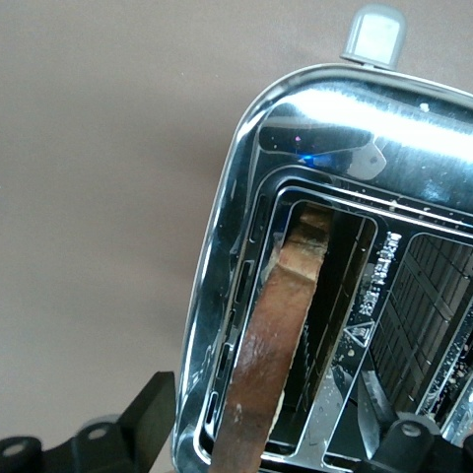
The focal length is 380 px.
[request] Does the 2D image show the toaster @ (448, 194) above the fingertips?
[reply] Yes.
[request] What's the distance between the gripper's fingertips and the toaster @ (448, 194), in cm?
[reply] Approximately 10.9cm.
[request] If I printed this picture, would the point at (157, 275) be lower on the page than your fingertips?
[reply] No.
